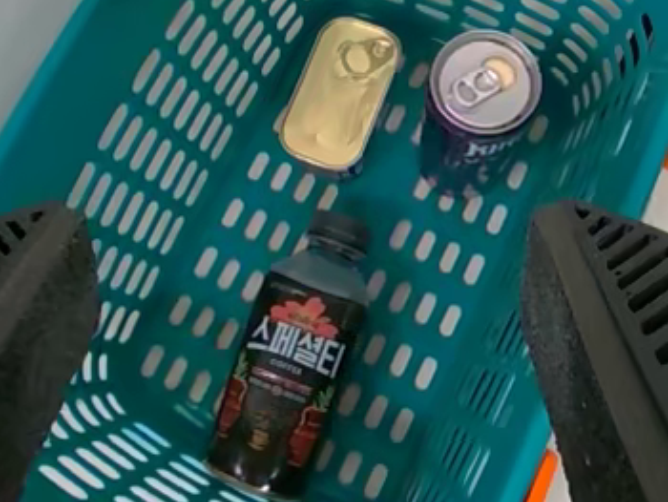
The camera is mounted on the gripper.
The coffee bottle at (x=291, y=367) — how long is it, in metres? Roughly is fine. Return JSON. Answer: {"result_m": 0.16}
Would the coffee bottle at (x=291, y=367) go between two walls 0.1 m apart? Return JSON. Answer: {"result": true}
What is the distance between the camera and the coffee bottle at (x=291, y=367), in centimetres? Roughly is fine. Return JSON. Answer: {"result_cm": 42}
